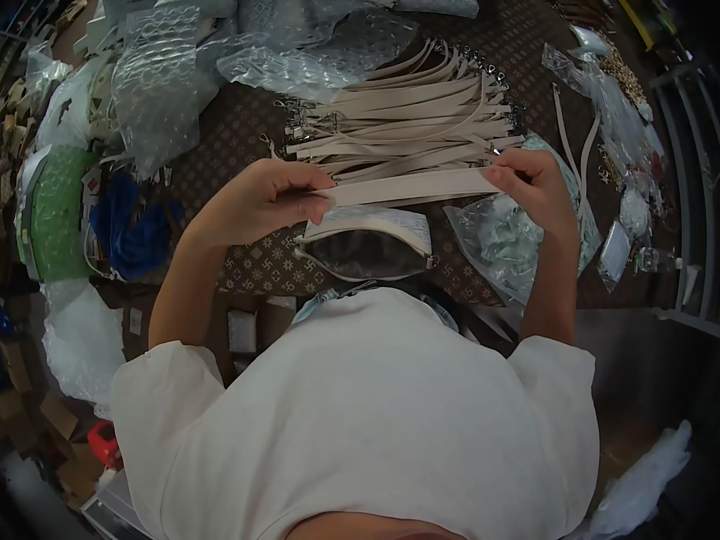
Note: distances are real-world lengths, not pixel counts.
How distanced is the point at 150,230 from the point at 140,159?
0.619ft

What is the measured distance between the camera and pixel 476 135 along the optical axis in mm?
487

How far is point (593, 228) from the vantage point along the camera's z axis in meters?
0.47

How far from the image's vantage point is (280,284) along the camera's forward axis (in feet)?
1.86

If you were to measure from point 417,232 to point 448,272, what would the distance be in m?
0.16

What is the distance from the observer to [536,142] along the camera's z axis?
467mm

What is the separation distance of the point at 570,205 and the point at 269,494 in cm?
34.7

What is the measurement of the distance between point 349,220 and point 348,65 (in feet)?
1.10

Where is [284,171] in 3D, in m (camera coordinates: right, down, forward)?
(-0.059, -0.079, 0.204)

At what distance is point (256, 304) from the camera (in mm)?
1315

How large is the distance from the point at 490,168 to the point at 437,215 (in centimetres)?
32.8

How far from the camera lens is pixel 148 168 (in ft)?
1.53

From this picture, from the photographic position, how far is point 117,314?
0.63 metres

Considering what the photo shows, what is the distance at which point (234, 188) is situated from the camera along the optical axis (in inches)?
7.80

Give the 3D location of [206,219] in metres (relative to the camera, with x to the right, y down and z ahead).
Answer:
(-0.128, -0.042, 0.203)

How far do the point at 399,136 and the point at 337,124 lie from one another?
0.12 metres

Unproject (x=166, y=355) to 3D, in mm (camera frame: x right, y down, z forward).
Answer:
(-201, 90, 226)

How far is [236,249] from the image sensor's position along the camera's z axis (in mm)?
564
